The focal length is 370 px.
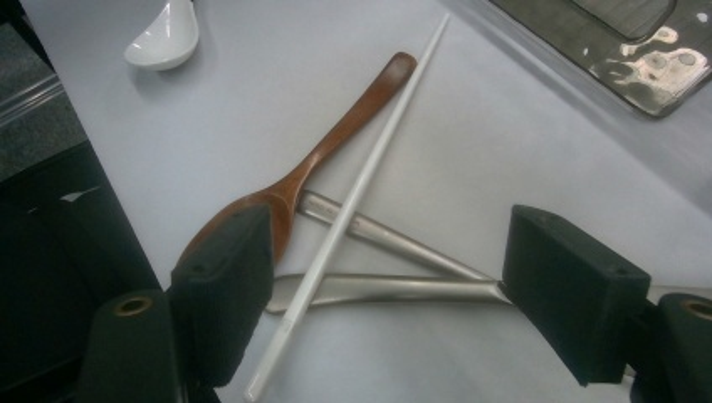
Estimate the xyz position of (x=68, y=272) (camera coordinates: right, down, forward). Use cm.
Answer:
(-17.8, 4.4, 22.4)

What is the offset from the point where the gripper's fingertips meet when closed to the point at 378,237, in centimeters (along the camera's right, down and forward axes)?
(0.3, 1.1, 7.1)

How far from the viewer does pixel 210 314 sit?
6.6 centimetres

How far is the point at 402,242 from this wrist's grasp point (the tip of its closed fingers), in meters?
0.071

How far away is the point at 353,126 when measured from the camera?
206 mm

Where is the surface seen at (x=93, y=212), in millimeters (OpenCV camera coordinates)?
(-183, 7, 253)

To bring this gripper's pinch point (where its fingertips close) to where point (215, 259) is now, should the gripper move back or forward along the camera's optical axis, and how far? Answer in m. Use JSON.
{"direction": "back", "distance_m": 0.041}

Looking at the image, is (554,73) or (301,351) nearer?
(301,351)

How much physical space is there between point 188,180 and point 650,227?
24.2 cm

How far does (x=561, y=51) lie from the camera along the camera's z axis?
0.717 feet

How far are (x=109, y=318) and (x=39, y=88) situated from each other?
135.4 cm

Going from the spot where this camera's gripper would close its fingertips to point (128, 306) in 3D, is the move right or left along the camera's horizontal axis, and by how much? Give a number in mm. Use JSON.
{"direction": "left", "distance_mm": 49}

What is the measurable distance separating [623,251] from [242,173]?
0.199 metres

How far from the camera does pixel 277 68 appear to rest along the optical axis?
232mm

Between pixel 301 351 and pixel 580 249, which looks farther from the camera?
pixel 301 351

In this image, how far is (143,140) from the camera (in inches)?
8.49

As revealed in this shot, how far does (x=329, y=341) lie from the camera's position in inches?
6.59

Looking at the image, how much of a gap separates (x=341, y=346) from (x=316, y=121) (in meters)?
0.124

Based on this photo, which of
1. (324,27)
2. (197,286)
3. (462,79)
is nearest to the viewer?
(197,286)

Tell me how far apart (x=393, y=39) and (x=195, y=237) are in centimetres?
17.0

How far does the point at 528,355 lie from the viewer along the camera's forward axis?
0.527 ft

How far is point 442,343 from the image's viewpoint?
0.539 feet

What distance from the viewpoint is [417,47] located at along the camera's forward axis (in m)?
0.232

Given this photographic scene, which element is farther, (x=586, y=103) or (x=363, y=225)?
(x=586, y=103)

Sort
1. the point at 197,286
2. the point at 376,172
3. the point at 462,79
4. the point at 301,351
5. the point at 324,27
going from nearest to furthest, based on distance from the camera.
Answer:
the point at 197,286 < the point at 301,351 < the point at 376,172 < the point at 462,79 < the point at 324,27

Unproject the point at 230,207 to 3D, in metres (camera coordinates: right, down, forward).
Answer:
(-0.064, 0.003, 0.187)

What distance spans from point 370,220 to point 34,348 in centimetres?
18.7
